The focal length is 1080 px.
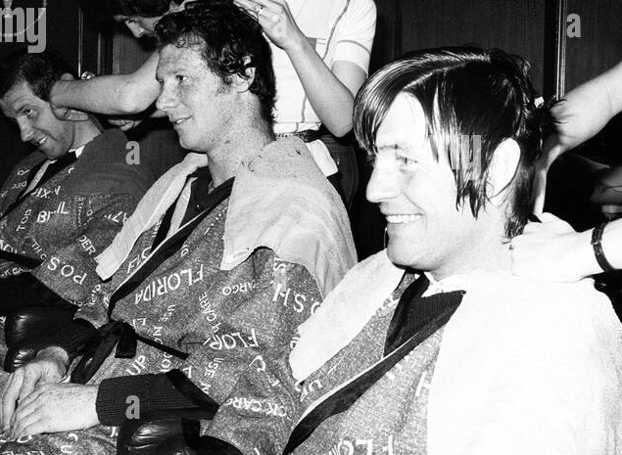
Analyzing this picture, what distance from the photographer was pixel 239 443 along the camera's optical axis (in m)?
1.66

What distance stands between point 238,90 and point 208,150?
0.15 metres

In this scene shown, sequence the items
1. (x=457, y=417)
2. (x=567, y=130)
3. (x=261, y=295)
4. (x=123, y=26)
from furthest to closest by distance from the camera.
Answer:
1. (x=123, y=26)
2. (x=261, y=295)
3. (x=567, y=130)
4. (x=457, y=417)

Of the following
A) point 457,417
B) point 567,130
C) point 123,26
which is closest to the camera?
point 457,417

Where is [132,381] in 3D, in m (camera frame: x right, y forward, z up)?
(-0.30, 1.87, -0.26)

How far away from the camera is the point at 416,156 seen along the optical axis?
1.47 m

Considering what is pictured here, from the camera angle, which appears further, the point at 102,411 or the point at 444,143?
the point at 102,411

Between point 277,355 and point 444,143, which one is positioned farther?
point 277,355

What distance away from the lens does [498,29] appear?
18.5ft

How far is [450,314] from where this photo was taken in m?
1.50

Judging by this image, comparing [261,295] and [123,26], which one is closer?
[261,295]

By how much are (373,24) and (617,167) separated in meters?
2.17

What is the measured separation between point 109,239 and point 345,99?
2.73 feet

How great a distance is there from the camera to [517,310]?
1363 mm

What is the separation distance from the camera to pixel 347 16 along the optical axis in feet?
8.87

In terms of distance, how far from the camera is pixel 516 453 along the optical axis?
1207mm

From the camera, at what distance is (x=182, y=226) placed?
7.66 ft

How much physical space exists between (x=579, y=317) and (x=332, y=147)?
4.71 feet

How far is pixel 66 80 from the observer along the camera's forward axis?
301cm

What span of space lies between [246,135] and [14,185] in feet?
4.43

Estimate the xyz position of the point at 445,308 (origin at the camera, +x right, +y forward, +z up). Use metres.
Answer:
(0.19, 1.52, -0.12)

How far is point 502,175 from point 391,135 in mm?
164

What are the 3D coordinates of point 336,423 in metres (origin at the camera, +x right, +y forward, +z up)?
(0.04, 1.53, -0.28)
